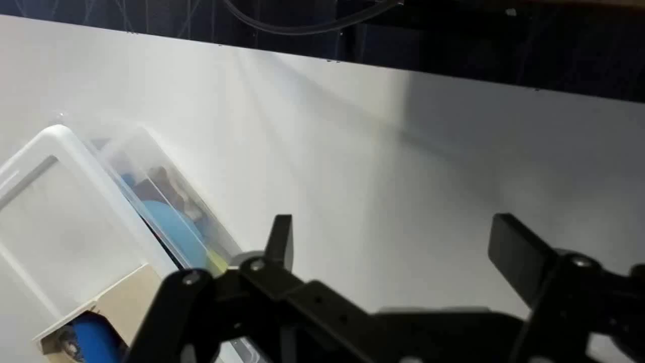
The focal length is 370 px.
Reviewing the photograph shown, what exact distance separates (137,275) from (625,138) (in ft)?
1.585

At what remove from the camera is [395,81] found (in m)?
0.387

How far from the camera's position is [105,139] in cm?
47.7

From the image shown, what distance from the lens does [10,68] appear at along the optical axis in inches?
19.63

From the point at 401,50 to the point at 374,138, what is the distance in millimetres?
748

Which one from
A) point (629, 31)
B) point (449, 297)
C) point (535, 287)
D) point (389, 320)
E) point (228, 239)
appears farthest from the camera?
point (629, 31)

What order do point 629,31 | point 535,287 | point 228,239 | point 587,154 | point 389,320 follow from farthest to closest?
point 629,31 > point 228,239 > point 587,154 > point 535,287 > point 389,320

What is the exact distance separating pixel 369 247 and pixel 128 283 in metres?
0.259

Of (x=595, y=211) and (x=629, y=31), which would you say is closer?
(x=595, y=211)

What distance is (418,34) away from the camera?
1038mm

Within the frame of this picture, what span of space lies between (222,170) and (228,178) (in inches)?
0.50

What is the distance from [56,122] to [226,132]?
0.251 m

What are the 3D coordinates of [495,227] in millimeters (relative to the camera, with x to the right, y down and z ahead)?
(72, 19, 156)

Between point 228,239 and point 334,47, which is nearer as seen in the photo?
point 228,239

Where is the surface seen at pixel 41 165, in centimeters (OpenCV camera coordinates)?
(-27.9, -1.7, 36.4)

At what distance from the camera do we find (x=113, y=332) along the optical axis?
0.359 meters

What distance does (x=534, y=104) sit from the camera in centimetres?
36.5

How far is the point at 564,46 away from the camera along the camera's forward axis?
94.6cm

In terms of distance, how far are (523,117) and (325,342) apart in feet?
1.191

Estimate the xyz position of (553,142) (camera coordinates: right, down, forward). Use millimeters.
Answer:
(227, -40, 367)

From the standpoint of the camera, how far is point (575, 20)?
92.8 cm

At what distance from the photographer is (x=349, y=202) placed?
438 millimetres

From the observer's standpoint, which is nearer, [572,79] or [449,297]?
[449,297]
